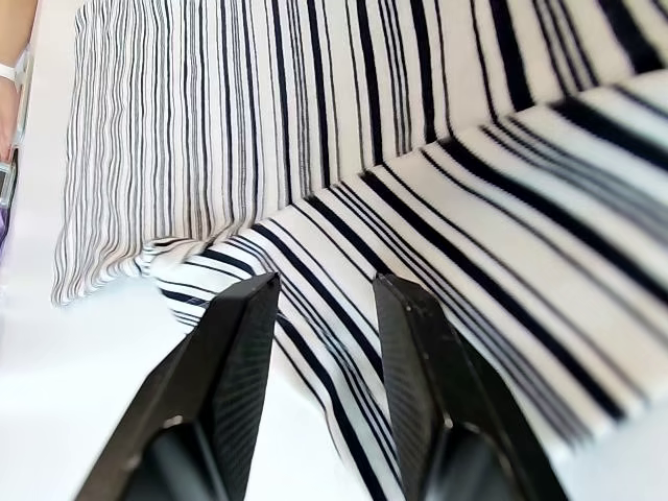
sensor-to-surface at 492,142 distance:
10.0 cm
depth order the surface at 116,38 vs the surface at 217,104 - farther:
the surface at 116,38
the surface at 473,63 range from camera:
10.6 cm
